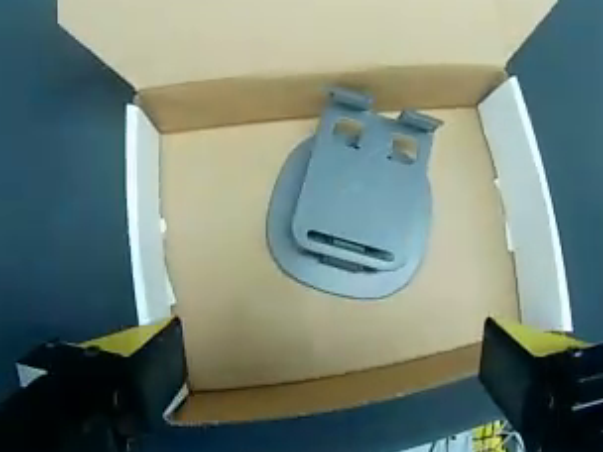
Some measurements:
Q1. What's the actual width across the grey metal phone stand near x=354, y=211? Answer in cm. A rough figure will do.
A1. Roughly 8 cm.

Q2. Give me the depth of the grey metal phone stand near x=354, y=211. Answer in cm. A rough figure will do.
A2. 21 cm, roughly.

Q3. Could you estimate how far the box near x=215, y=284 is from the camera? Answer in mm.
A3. Somewhere near 203 mm.

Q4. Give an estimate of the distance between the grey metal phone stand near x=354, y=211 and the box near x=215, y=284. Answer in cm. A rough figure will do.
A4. approx 8 cm

